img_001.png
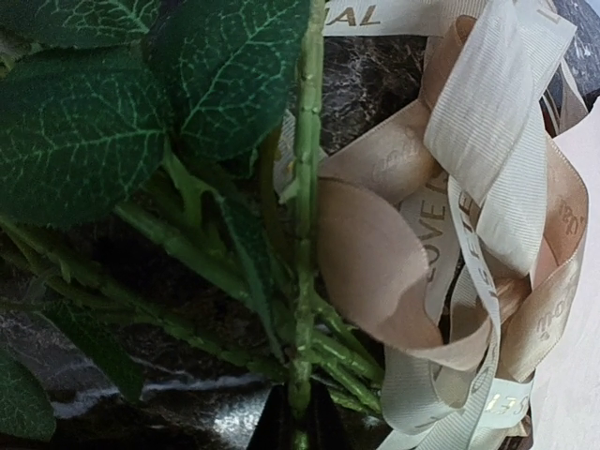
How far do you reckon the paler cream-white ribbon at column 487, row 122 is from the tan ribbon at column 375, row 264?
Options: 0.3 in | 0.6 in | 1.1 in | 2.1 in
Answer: 2.1 in
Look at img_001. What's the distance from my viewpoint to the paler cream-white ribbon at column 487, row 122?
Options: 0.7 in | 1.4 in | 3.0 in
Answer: 3.0 in
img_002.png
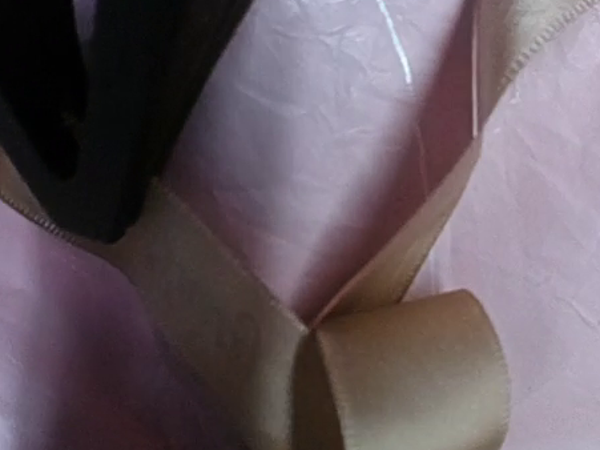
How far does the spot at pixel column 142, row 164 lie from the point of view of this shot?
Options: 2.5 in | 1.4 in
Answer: 2.5 in
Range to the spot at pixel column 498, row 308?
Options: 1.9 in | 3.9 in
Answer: 3.9 in
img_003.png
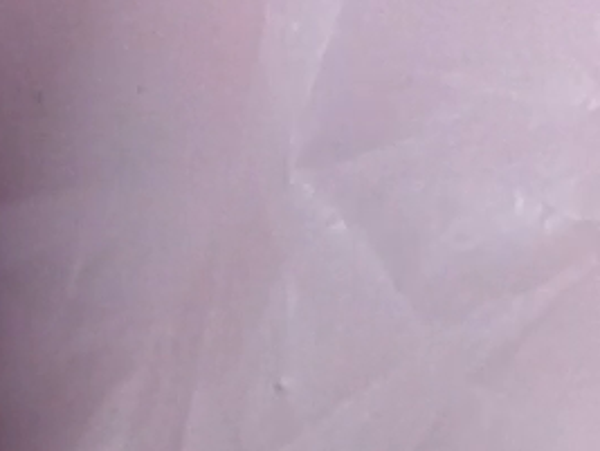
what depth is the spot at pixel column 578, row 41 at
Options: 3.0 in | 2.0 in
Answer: 3.0 in
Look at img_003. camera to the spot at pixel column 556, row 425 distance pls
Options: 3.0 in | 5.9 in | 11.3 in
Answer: 3.0 in
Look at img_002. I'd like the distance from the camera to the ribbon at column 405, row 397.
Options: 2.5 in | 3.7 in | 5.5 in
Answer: 2.5 in
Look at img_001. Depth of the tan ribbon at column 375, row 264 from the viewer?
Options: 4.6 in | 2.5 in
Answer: 2.5 in
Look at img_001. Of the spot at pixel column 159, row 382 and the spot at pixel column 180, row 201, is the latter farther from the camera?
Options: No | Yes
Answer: No
